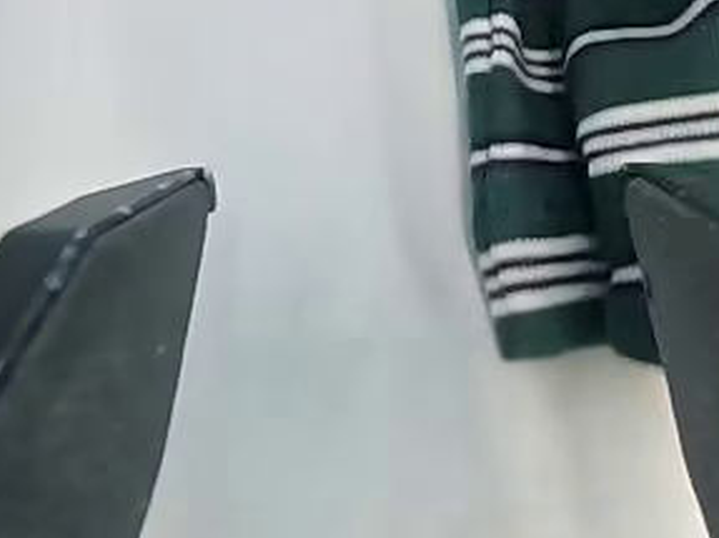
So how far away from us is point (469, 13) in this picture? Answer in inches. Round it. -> approx. 5 in
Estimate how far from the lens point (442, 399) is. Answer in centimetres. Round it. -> approx. 12 cm
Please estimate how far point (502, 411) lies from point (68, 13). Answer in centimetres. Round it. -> approx. 10 cm
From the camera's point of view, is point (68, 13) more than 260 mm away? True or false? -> false
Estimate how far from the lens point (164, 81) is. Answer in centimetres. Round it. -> approx. 13 cm
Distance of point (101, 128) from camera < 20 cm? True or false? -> true
